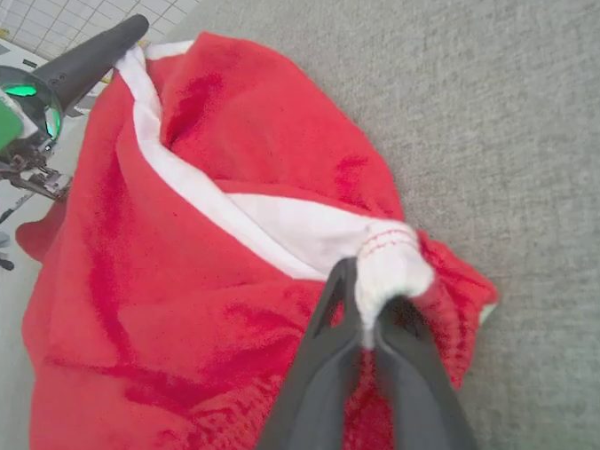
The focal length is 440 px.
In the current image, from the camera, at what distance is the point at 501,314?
8.6 cm

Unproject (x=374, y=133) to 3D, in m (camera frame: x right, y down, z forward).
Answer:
(0.022, -0.027, 0.127)

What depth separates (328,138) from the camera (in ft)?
0.428

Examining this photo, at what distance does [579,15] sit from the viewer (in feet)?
0.294

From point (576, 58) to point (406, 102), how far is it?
4.4cm

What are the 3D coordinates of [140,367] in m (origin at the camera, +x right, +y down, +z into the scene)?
(-0.053, 0.048, 0.153)

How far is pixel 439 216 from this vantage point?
10.2 cm

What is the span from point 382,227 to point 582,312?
0.043m

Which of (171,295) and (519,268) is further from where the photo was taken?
(171,295)

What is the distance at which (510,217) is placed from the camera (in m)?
0.089

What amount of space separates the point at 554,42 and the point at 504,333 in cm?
6.5

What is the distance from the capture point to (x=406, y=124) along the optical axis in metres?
0.119

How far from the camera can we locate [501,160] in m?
0.094

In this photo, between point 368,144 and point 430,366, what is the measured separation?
0.224 feet

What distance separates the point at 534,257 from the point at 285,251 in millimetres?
67

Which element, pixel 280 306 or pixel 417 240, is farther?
pixel 280 306

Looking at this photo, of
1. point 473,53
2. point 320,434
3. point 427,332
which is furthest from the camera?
point 473,53

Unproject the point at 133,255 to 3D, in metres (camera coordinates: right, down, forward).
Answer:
(-0.067, 0.012, 0.187)

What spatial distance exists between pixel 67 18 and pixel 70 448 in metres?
1.123

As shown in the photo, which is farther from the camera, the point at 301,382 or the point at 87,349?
the point at 87,349

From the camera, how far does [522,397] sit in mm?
79

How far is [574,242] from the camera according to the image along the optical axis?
3.08 inches

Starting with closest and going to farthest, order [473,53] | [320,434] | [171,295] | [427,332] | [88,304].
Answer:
[320,434] → [427,332] → [473,53] → [171,295] → [88,304]
